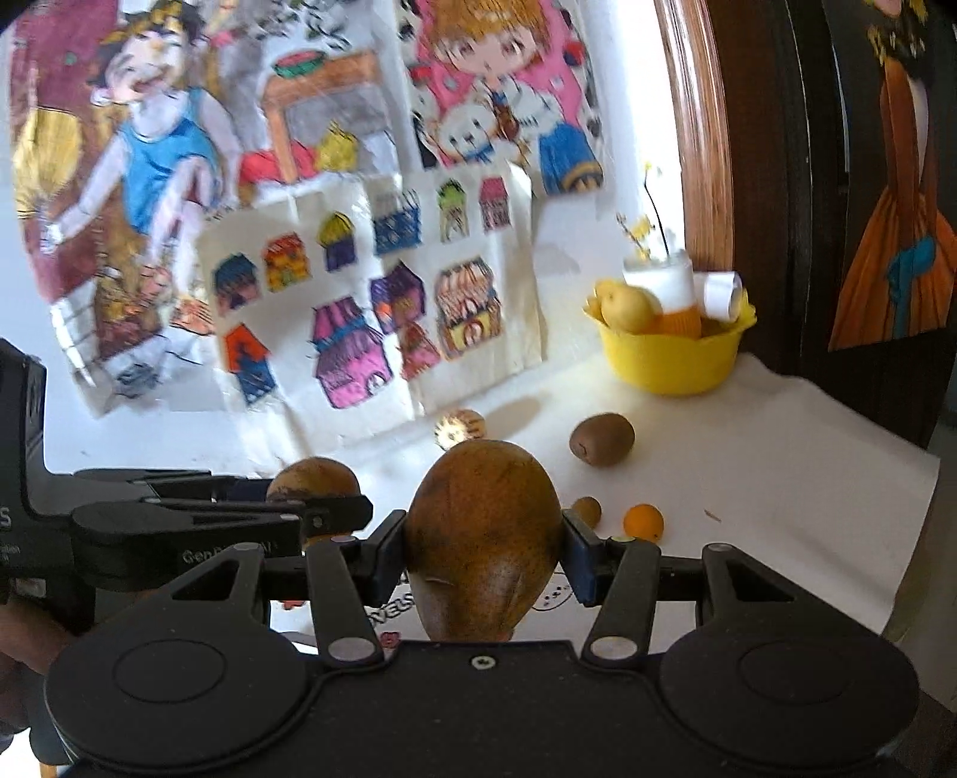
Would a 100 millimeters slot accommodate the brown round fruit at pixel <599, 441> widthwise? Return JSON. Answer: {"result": true}
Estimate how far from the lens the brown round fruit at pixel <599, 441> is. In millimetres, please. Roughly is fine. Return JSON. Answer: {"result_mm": 410}
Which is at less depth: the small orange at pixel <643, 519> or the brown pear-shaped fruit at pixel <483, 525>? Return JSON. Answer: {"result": "brown pear-shaped fruit"}
